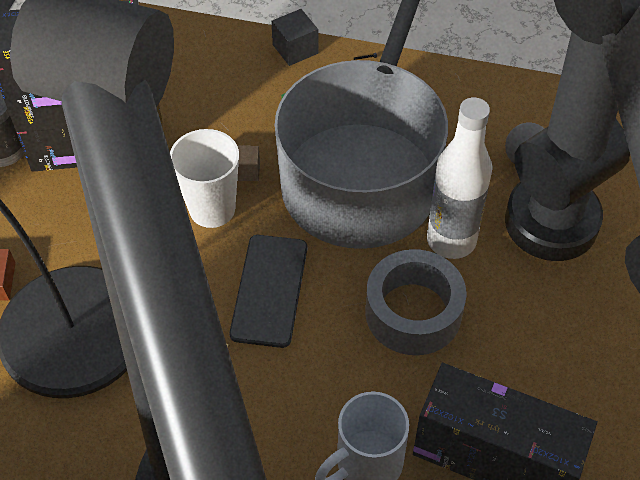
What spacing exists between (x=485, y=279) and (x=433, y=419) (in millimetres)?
257

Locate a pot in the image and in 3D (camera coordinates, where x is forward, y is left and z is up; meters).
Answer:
(361, 147), at (1.303, -0.053, 0.118)

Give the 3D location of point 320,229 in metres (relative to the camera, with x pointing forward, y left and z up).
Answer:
(1.208, -0.001, 0.012)

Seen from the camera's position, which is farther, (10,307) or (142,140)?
(10,307)

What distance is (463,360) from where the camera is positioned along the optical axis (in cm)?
113.5

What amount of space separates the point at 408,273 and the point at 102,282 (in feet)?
1.150

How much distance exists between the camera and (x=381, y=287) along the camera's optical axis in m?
1.133

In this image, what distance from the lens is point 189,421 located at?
1.654 ft

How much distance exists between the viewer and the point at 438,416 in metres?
0.990

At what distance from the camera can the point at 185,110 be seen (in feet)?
4.416

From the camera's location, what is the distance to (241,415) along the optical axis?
0.518 m

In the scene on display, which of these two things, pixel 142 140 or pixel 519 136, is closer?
pixel 142 140

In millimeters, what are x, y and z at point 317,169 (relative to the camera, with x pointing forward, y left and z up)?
(1284, 3, 88)

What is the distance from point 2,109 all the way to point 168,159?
2.512ft

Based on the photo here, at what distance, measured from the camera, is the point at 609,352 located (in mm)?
1140

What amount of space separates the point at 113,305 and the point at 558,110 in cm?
54.9

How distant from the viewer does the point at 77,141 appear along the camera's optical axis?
21.00 inches

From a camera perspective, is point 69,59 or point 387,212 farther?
point 387,212

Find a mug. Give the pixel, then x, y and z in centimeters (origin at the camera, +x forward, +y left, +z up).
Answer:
[369, 434], at (108.2, -5.2, -20.5)
